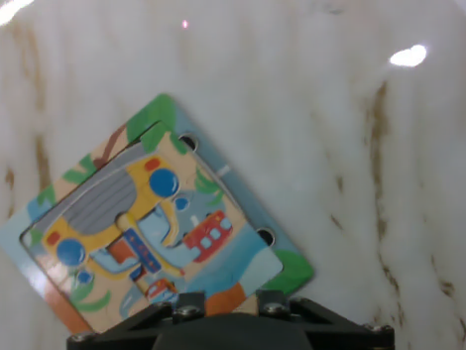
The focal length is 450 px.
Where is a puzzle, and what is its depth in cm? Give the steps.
Location: (138, 233)
Edge pixels: (66, 325), (240, 182)
Size in pixels = √((240 - 66)² + (325 - 182)²) = 225 px
Actual size ≈ 14.4 cm
Depth = focal length × actual size / size in pixels = 450 × 14.4 / 225 = 28.8 cm
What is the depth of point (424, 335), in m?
0.276
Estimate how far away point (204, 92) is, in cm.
27.8
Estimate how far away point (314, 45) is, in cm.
27.3
